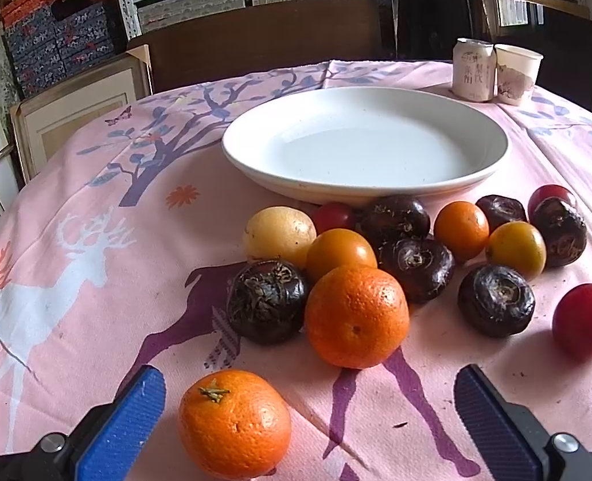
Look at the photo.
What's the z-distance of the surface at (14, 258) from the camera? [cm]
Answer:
25.9 centimeters
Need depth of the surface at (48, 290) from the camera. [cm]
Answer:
22.6 centimeters
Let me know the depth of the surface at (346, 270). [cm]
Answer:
14.9 centimeters
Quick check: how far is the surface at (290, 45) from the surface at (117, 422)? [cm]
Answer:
126.1 centimeters
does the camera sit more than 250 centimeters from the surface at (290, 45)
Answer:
No
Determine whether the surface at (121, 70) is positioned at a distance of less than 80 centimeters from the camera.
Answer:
No
